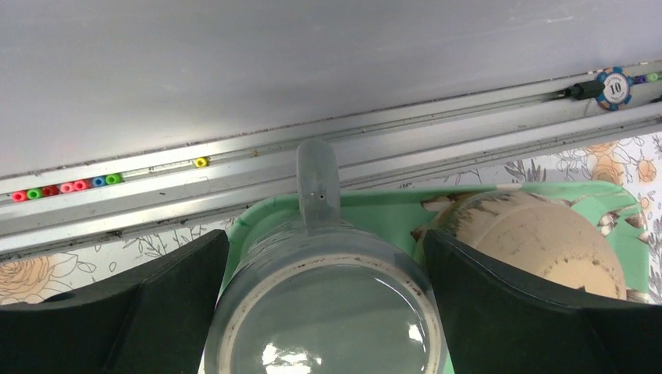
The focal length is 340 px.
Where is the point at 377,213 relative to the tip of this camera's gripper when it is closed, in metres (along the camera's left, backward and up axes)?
(-0.033, -0.079, 0.003)

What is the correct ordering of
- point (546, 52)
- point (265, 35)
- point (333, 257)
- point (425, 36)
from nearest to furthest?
point (333, 257) → point (265, 35) → point (425, 36) → point (546, 52)

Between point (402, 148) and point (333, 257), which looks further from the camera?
point (402, 148)

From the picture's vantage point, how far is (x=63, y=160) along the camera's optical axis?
23.7 cm

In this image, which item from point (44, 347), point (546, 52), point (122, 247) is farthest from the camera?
point (546, 52)

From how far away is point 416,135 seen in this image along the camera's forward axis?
0.278m

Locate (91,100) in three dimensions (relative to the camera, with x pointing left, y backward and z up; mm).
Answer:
(168, -232, 63)

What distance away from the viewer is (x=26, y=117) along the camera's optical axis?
224mm

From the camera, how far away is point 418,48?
0.272 meters

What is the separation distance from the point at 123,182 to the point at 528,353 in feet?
0.885

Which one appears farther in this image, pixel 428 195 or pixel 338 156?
pixel 338 156

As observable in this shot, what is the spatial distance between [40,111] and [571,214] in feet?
1.083

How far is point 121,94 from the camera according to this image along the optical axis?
23.6cm

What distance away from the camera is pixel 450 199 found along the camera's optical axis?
0.737ft

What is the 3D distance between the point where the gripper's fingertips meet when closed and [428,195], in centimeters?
10.3

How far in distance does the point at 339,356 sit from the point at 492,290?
0.059 metres

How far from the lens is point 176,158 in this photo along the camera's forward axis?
254 mm

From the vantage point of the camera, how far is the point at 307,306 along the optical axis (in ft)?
0.373

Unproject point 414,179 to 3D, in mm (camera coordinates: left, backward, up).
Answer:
(-59, -241, 8)

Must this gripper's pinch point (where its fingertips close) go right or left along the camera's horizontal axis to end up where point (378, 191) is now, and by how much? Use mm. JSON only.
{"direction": "right", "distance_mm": 32}

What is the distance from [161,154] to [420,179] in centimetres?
19.3

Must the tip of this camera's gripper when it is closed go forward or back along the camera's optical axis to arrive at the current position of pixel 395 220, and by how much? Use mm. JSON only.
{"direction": "forward", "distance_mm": 81}

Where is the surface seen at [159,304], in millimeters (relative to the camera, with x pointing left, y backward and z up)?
(46, -89, -30)

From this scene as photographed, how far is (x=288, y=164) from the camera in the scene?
265mm

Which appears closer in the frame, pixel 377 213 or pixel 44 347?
pixel 44 347

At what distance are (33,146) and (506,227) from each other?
11.92 inches

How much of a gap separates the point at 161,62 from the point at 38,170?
0.116 metres
